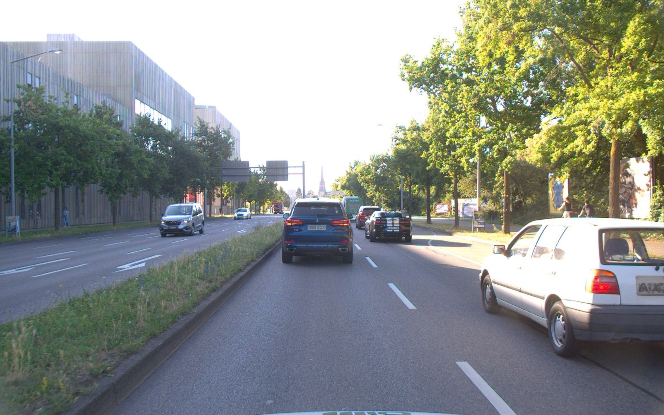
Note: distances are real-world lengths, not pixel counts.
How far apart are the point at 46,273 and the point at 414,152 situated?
38.7 m

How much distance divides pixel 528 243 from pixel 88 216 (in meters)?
57.1

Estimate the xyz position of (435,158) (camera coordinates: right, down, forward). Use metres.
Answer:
(6.37, -2.81, 36.27)

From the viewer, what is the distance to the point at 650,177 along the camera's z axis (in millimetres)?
26363

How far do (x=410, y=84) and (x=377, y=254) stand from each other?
40.3 feet

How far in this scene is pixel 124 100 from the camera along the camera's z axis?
233ft

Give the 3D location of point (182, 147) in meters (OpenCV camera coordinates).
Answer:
(-18.26, -6.32, 65.97)

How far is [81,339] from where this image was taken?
508 cm

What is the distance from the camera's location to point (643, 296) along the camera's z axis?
4.95 m

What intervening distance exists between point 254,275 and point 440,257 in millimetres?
7107

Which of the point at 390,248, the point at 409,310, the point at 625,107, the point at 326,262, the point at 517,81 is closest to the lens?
the point at 409,310

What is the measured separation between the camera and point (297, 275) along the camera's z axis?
1272cm

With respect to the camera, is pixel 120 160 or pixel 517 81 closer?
pixel 517 81

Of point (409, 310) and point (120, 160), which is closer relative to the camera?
point (409, 310)

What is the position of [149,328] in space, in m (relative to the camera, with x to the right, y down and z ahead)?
(-1.98, 1.25, 5.88)

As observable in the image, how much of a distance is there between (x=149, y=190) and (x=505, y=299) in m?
62.9

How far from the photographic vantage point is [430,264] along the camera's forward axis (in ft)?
50.6

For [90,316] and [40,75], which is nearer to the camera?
[90,316]

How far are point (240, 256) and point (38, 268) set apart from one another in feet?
18.2

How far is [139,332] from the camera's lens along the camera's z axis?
18.7 ft

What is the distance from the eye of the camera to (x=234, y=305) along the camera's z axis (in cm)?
895

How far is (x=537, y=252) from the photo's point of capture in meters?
7.23

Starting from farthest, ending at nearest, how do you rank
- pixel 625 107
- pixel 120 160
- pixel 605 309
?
1. pixel 120 160
2. pixel 625 107
3. pixel 605 309
